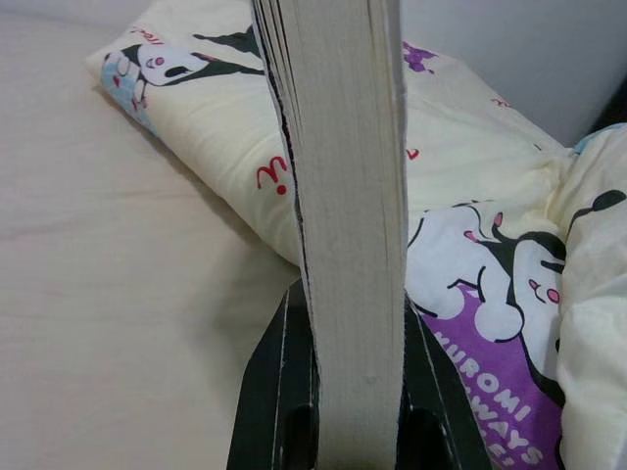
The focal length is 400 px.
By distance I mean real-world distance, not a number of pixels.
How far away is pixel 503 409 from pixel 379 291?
183mm

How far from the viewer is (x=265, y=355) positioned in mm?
74

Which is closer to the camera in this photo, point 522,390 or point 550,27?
point 522,390

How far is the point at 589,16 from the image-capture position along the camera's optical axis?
877mm

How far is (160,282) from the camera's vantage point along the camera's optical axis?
298mm

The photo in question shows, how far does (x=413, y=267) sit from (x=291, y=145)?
0.200 meters

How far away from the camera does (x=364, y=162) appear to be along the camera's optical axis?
0.194ft

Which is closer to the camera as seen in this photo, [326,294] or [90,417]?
[326,294]

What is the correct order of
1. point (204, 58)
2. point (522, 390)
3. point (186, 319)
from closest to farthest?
point (522, 390)
point (186, 319)
point (204, 58)

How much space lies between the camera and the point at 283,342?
76mm

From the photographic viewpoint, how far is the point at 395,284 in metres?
0.061

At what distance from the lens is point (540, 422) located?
19.5 cm

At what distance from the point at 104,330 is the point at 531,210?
32.5cm

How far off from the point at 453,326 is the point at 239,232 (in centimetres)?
19.9

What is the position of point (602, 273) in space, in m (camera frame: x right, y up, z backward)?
(0.155, -0.021, -0.218)

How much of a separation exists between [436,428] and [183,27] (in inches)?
27.64

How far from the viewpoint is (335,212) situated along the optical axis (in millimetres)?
61

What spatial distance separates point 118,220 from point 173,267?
0.239 feet

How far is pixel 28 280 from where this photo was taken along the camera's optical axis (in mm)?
277

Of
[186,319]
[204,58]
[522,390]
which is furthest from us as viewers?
[204,58]

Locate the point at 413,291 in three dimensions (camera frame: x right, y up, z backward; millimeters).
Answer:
(58, -34, -241)

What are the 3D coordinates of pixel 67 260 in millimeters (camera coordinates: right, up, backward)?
(-184, -19, -296)
